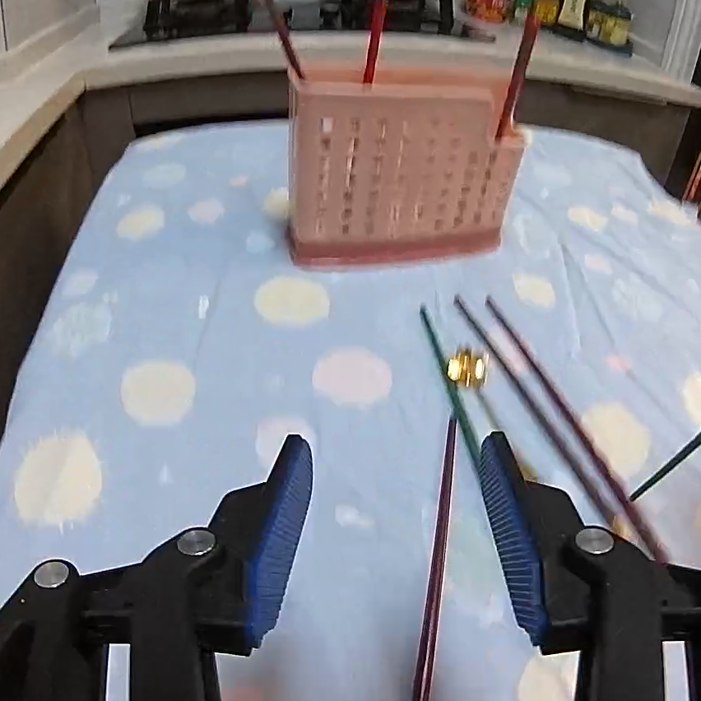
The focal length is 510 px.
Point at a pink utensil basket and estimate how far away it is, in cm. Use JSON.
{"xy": [399, 170], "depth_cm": 35.3}
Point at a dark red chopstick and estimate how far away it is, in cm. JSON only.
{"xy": [431, 612], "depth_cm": 20.9}
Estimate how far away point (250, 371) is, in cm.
30.7
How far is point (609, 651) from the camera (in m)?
0.05
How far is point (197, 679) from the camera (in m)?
0.05
